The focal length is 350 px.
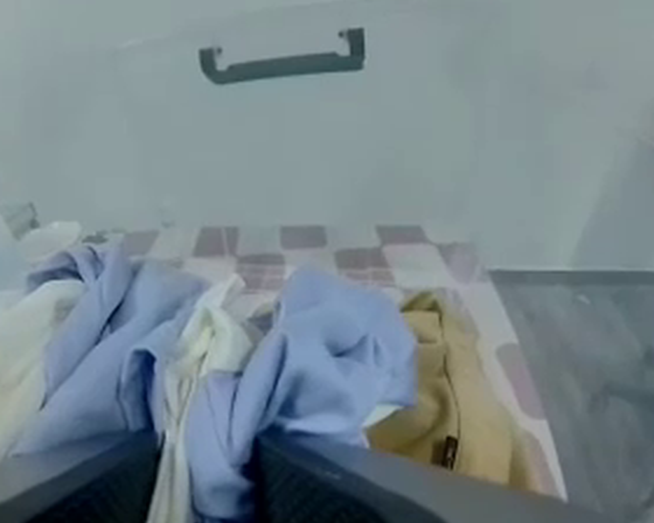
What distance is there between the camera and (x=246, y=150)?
0.44 m

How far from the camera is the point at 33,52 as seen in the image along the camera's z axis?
333 mm

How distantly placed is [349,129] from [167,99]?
0.736 ft

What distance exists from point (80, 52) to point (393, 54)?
0.38 m

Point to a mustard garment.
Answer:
[470,405]

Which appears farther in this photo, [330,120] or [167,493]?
[330,120]

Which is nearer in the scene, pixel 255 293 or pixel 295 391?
pixel 295 391

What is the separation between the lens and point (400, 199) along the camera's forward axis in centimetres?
48.7

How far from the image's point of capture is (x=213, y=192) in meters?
0.49

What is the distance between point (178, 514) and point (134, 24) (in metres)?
0.47

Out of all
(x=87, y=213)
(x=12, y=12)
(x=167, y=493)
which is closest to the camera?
(x=167, y=493)

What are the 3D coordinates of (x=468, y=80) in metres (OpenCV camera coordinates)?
(0.147, -0.174, 0.340)

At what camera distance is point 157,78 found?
1.171ft

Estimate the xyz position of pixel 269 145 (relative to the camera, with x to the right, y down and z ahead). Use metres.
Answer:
(-0.067, -0.146, 0.433)

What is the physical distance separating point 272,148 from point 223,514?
1.352ft

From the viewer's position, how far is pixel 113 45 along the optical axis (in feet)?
1.10

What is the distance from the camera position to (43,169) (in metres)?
0.45

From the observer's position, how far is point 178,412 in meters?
0.09
